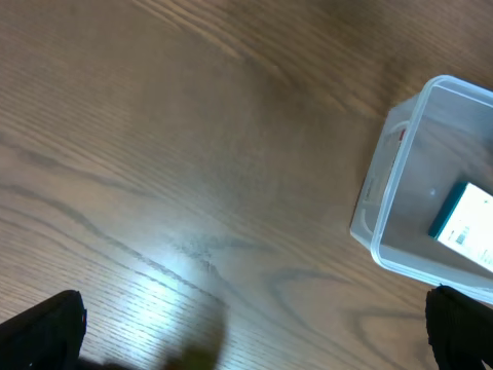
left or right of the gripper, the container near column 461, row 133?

Right

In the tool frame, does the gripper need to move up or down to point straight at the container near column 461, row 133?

Down

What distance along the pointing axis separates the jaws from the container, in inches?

About 12.7 inches

